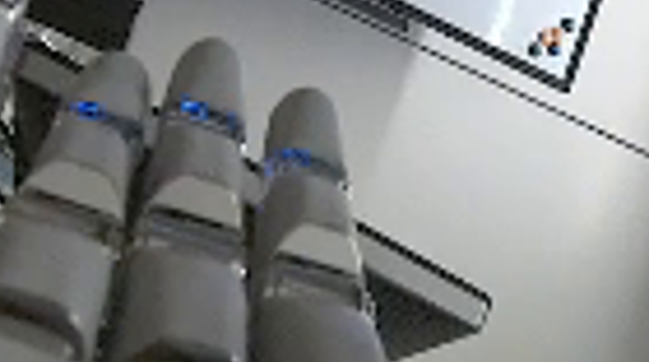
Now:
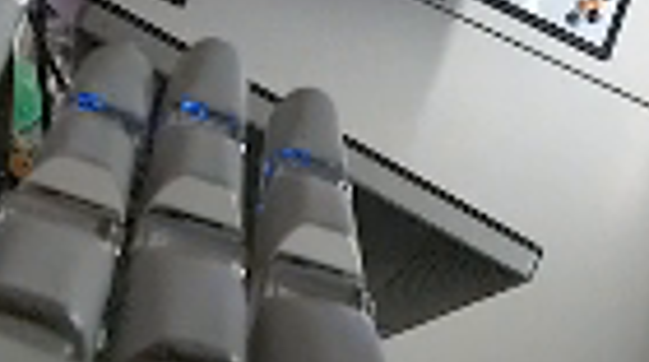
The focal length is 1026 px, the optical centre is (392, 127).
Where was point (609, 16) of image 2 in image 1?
[570, 48]
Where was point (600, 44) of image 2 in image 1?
[562, 76]
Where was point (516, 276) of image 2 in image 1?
[465, 326]
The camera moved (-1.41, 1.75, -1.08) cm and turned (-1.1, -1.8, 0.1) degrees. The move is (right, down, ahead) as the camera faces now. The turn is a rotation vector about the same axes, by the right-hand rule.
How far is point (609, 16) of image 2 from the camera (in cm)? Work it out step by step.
Match in image 1: (570, 48)
Lens distortion: small, but non-square pixels can throw off triangulation
Depth by eye: about 217.7 cm
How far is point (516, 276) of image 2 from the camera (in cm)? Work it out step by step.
Match in image 1: (465, 326)
Lens distortion: small, but non-square pixels can throw off triangulation
Depth by eye: about 76.3 cm
